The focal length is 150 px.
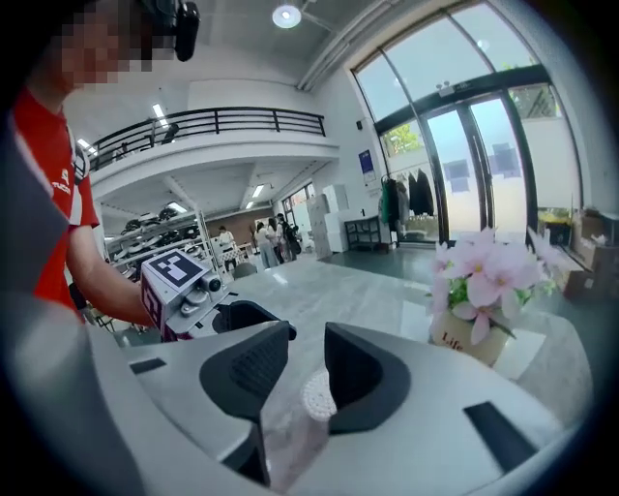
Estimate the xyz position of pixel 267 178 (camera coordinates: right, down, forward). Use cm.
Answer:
(-126.4, -197.6, 398.9)

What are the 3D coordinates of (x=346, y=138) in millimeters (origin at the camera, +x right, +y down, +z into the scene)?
(784, -2315, 2672)

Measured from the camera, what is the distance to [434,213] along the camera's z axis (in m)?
1.99

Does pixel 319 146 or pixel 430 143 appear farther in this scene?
pixel 319 146

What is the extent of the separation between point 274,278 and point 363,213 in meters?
2.74

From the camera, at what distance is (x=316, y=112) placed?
2850 mm

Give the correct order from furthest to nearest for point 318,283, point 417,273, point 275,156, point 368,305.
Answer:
point 275,156 > point 417,273 > point 318,283 > point 368,305

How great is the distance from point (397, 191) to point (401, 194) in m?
0.08

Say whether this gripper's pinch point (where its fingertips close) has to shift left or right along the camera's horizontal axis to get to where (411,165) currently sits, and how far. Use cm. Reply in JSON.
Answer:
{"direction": "right", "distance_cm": 178.8}

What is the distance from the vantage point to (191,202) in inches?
138.50

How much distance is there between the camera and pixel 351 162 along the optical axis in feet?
9.23

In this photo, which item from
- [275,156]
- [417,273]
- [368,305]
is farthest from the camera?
[275,156]

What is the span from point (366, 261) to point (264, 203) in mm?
4203

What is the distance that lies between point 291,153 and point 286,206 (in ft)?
9.77

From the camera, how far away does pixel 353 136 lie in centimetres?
252.8

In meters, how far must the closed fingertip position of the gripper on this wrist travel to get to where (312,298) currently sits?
0.37

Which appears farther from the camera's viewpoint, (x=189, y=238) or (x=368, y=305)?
(x=189, y=238)

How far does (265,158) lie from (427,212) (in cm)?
287.5

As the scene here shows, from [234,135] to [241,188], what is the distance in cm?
227.1

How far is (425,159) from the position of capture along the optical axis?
1859 mm

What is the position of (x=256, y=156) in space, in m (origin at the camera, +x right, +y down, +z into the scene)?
(-0.924, -1.543, 2.209)

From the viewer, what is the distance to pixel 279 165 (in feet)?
10.83

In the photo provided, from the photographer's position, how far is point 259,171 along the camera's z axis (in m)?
3.38

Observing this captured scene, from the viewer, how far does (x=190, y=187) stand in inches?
110.20

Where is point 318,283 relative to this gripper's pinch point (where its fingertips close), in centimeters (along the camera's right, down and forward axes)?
(4.0, 9.4, 44.9)

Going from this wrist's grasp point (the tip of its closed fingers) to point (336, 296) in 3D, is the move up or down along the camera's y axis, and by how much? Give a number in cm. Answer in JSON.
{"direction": "down", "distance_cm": 10.7}
